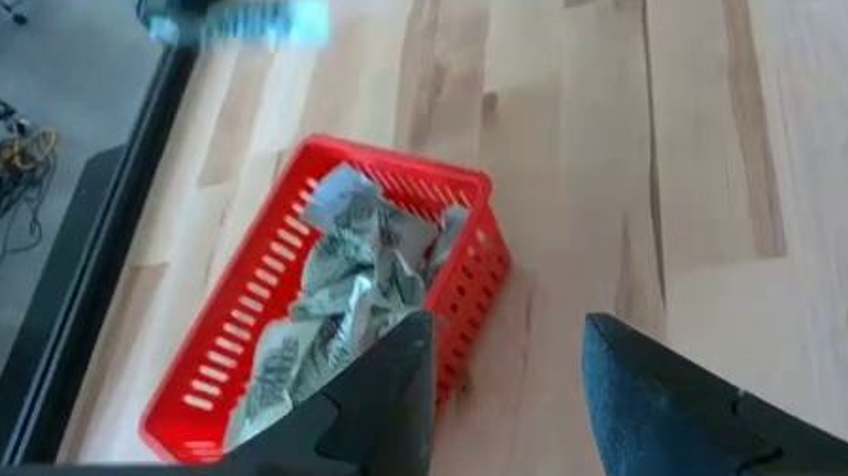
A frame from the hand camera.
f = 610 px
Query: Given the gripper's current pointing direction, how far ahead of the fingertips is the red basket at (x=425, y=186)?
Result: 15 centimeters
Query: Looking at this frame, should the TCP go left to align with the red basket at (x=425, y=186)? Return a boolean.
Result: true
